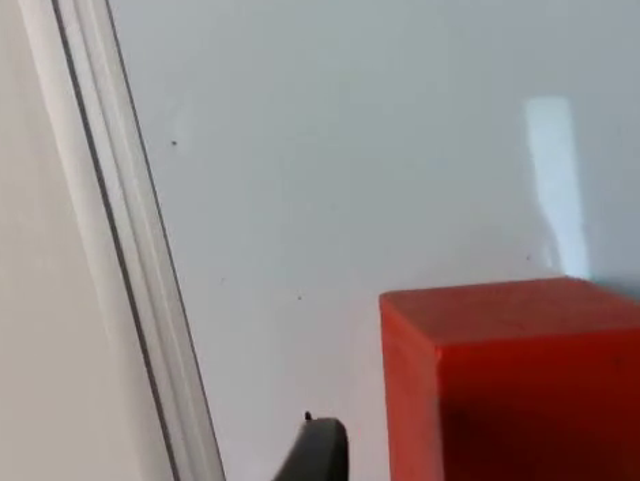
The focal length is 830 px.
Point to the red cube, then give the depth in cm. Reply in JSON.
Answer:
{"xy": [538, 409], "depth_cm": 15.2}

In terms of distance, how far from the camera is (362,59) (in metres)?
0.194

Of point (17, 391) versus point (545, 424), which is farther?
point (17, 391)

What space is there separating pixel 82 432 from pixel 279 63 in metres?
0.094

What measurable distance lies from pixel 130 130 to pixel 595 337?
10.7 cm

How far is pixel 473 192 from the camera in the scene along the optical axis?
0.660 ft

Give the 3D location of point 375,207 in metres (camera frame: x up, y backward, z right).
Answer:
(0.008, -0.197, 0.013)

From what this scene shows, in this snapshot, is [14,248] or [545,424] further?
[14,248]

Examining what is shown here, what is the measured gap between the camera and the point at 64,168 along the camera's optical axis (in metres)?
0.186

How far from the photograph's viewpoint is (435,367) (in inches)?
5.93

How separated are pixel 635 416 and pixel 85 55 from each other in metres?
0.135

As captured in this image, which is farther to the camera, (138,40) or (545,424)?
(138,40)

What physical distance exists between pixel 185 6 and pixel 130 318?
70 millimetres

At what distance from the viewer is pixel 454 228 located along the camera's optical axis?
0.659 ft

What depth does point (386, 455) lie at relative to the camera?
202mm

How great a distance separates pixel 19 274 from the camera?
0.612 ft

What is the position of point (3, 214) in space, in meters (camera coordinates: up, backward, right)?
(0.006, -0.185, -0.068)

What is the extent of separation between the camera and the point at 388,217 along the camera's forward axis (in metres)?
0.198
